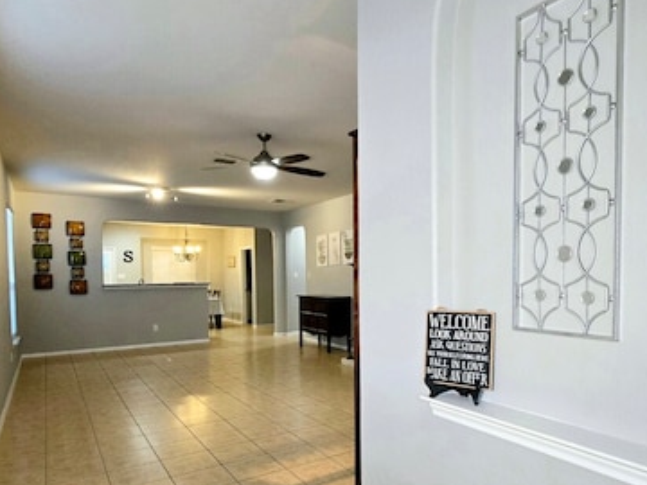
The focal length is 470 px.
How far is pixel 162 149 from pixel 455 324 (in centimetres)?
429

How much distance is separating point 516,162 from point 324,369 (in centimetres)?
517

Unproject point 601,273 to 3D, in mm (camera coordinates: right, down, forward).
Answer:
(728, 85, 1139)

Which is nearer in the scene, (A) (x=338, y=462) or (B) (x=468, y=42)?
(B) (x=468, y=42)

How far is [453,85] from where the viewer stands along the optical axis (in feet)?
5.08

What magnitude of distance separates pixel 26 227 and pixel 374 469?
7.30 m

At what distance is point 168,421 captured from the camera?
4.08 m

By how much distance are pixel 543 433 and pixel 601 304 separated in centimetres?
37

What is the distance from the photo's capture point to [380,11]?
1.81m

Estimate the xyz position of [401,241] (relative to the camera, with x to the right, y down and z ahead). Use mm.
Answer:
(290, 4, 1654)

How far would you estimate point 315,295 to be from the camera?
838 cm

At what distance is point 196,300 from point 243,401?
419 cm

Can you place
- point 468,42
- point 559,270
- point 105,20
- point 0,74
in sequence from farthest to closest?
point 0,74
point 105,20
point 468,42
point 559,270

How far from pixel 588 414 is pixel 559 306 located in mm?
295

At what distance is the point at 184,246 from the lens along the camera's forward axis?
483 inches

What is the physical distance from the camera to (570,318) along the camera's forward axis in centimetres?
120

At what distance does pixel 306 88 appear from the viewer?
340 centimetres

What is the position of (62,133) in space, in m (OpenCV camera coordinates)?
(-2.30, -0.94, 4.55)

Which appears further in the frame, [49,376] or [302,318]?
[302,318]

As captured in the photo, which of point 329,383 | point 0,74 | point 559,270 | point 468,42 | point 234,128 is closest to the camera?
point 559,270

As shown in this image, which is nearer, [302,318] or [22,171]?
[22,171]

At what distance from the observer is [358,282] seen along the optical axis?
77.4 inches

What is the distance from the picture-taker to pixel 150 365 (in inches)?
258
